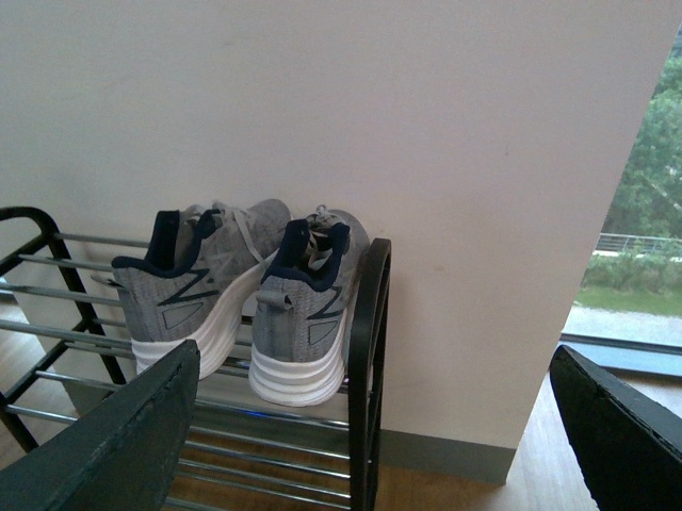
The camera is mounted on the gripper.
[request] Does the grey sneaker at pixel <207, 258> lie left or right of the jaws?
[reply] left
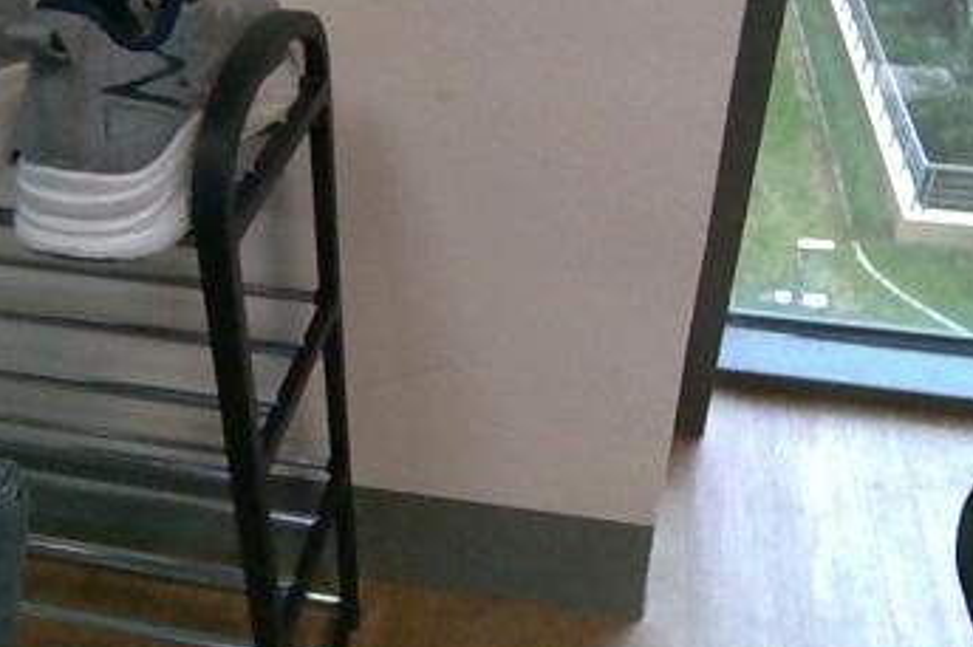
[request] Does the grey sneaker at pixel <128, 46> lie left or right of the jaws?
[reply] left
